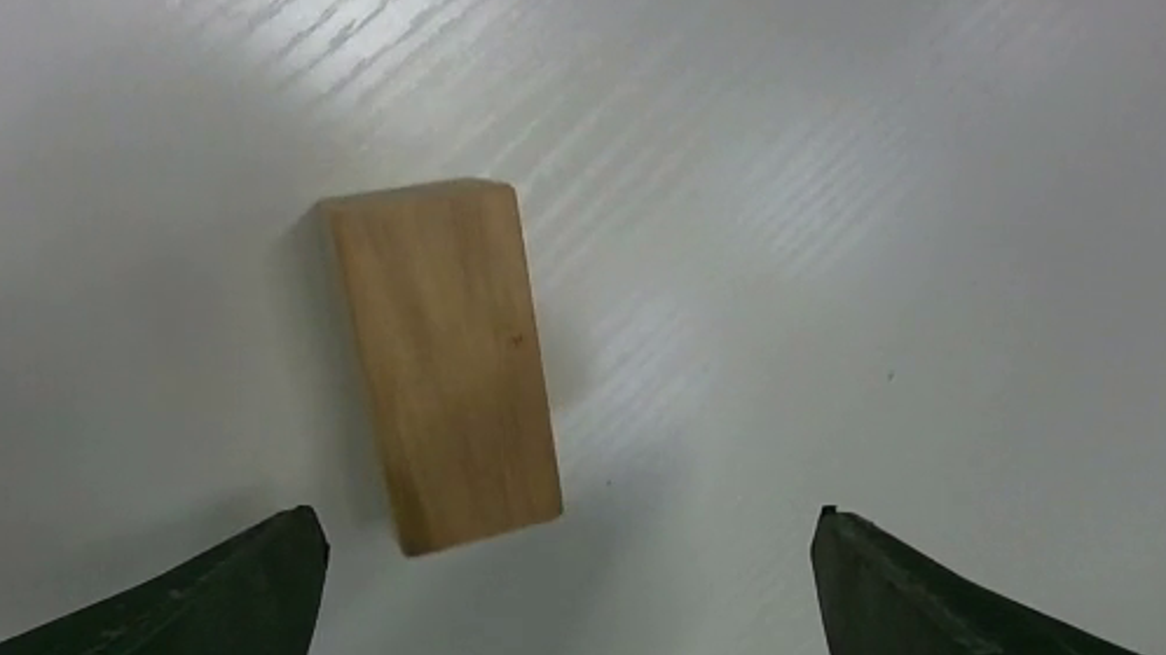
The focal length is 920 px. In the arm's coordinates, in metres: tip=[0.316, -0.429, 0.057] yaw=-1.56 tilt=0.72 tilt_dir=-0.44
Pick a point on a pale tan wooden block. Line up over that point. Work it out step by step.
Pale tan wooden block: pixel (427, 253)
Going straight down, the gripper lands at: (540, 502)
Gap right in the image ≈ -0.018 m
Gap up in the image ≈ 0.044 m
Image right, in the arm's axes = (cos(yaw), sin(yaw)) = (cos(-1.56), sin(-1.56)) = (0.011, -1.000)
Image up, in the arm's axes = (-sin(yaw), cos(yaw)) = (1.000, 0.011)
Move = gap right · image right + gap up · image up = -0.018 · (0.011, -1.000) + 0.044 · (1.000, 0.011) = (0.044, 0.018) m
Goal = tip + move = (0.316, -0.429) + (0.044, 0.018) = (0.360, -0.411) m
Distance to move = √(0.044² + 0.018²) = 0.048 m
Lined up already (within 0.02 m)? 0.048 ≥ 0.02, so no
